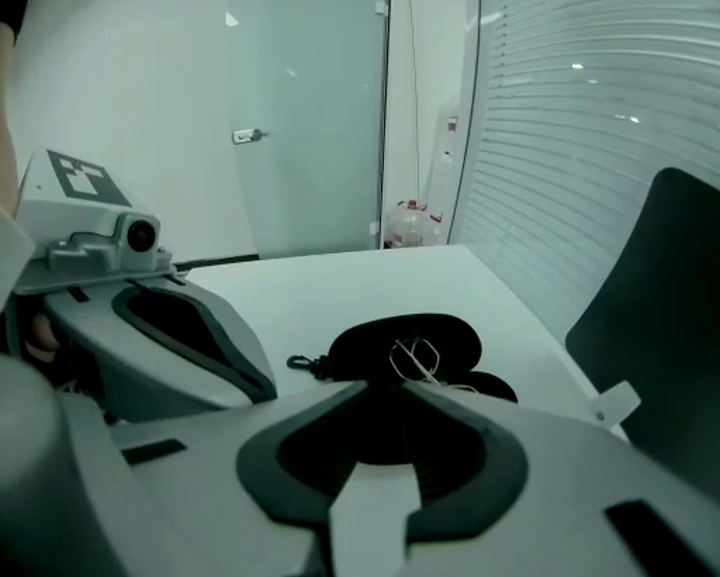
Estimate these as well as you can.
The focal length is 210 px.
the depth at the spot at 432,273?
roughly 0.343 meters
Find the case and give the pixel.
386,337
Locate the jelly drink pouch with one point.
no jelly drink pouch in view
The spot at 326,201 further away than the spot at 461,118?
yes
